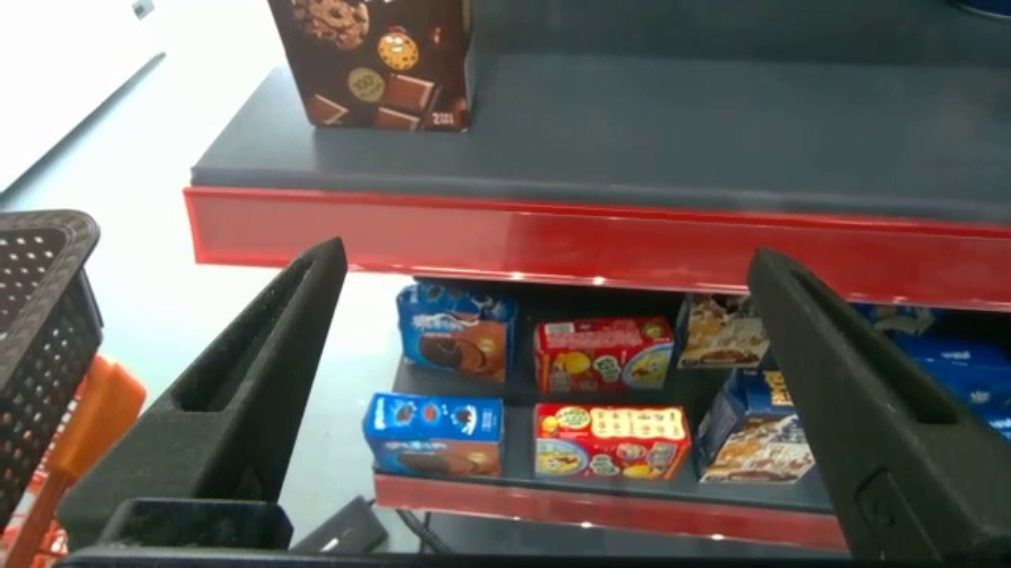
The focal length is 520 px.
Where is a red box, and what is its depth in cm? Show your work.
Location: (597, 440)
Edge pixels: (536, 440), (689, 443)
Size in pixels = sqrt((689 - 536)^2 + (443 - 440)^2) = 153 px
Actual size: about 14.6 cm
Distance from the camera = focal length * actual size / size in pixels = 520 * 14.6 / 153 = 49.6 cm
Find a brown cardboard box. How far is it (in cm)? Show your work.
Location: (376, 49)
Edge pixels: (291, 65), (466, 65)
Size in pixels = 466 - 291 = 175 px
Actual size: about 8.8 cm
Distance from the camera = focal length * actual size / size in pixels = 520 * 8.8 / 175 = 26.1 cm
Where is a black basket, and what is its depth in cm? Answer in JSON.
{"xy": [51, 321], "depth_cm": 27.6}
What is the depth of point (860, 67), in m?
0.316
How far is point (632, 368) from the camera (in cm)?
58.5
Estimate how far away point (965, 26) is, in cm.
35.4
